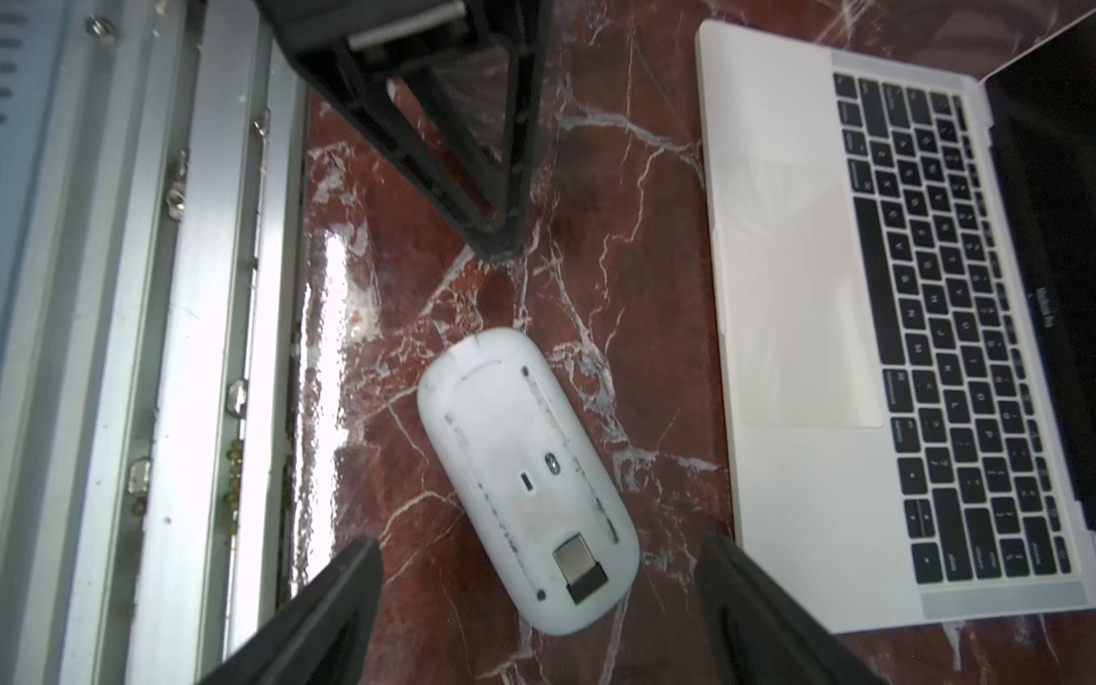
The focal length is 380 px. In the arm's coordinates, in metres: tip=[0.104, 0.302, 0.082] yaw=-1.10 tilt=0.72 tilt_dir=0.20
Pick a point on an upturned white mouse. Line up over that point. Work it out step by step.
Upturned white mouse: pixel (504, 428)
Going straight down, the gripper lands at: (510, 516)
Offset right in the picture ≈ -0.003 m
Offset up in the picture ≈ 0.029 m
Picture right, in the arm's axes = (cos(yaw), sin(yaw)) = (cos(-1.10), sin(-1.10)) = (0.454, -0.891)
Picture up, in the arm's axes = (-sin(yaw), cos(yaw)) = (0.891, 0.454)
Move = offset right × picture right + offset up × picture up = -0.003 × (0.454, -0.891) + 0.029 × (0.891, 0.454) = (0.024, 0.016) m
New position = tip + move = (0.104, 0.302) + (0.024, 0.016) = (0.128, 0.318) m
Distance to move = √(0.024² + 0.016²) = 0.029 m
Lined up already (within 0.02 m)? 0.029 ≥ 0.02, so no
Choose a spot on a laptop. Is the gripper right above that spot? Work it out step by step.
Laptop: pixel (771, 298)
Going straight down, the gripper lands at: (510, 516)
Offset right in the picture ≈ 0.137 m
Offset up in the picture ≈ 0.092 m
Picture right, in the arm's axes = (cos(yaw), sin(yaw)) = (cos(-1.10), sin(-1.10)) = (0.454, -0.891)
Picture up, in the arm's axes = (-sin(yaw), cos(yaw)) = (0.891, 0.454)
Move = offset right × picture right + offset up × picture up = 0.137 × (0.454, -0.891) + 0.092 × (0.891, 0.454) = (0.144, -0.080) m
New position = tip + move = (0.104, 0.302) + (0.144, -0.080) = (0.248, 0.222) m
Distance to move = √(0.144² + (-0.080)²) = 0.165 m
Lined up (within 0.02 m)? 0.165 ≥ 0.02, so no
